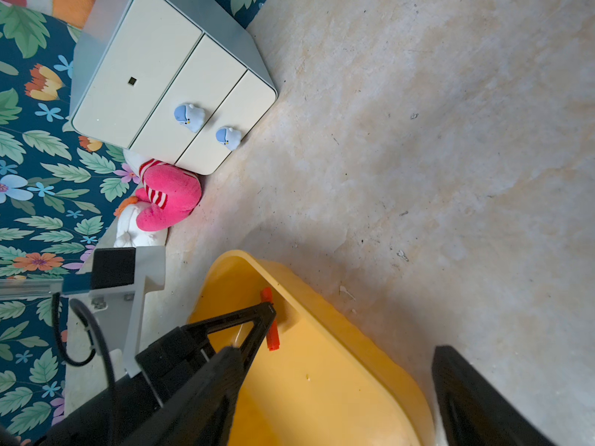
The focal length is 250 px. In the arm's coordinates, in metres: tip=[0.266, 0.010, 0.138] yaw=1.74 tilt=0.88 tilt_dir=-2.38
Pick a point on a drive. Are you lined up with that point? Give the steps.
Drive: pixel (273, 340)
Spot straight below the gripper: (421, 319)
Error right in the image ≈ -0.131 m
Error up in the image ≈ -0.025 m
Image right, in the arm's axes = (cos(yaw), sin(yaw)) = (cos(1.74), sin(1.74)) = (-0.168, 0.986)
Image up, in the arm's axes = (-sin(yaw), cos(yaw)) = (-0.986, -0.168)
Move = error right * image right + error up * image up = -0.131 * (-0.168, 0.986) + (-0.025) * (-0.986, -0.168) = (0.047, -0.125) m
Target = tip + move = (0.266, 0.010) + (0.047, -0.125) = (0.313, -0.115) m
Length of the move = sqrt(0.047^2 + (-0.125)^2) = 0.134 m
Lined up (within 0.02 m)? 0.134 >= 0.02, so no
